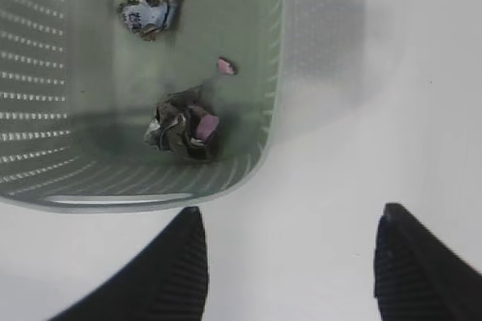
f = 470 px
Sideways move to line up with the green basket seen at <263, 34>, please. In millimetres, please.
left: 12 mm
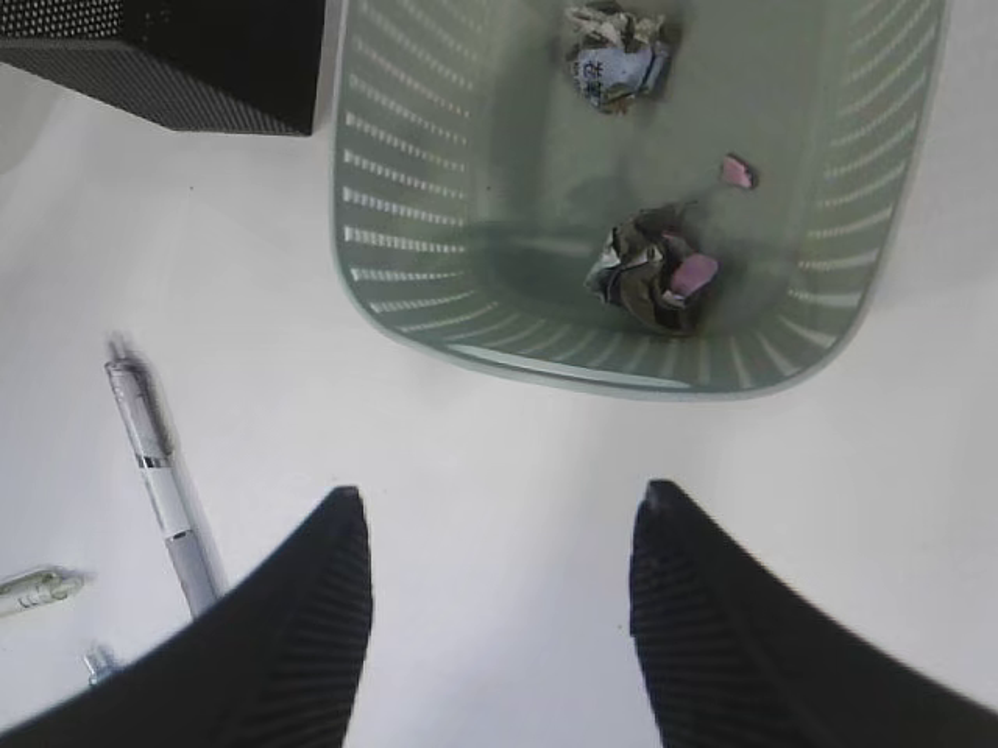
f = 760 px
Sideways move to line up with the pen holder seen at <172, 53>, please. In millimetres, please.
left: 98 mm
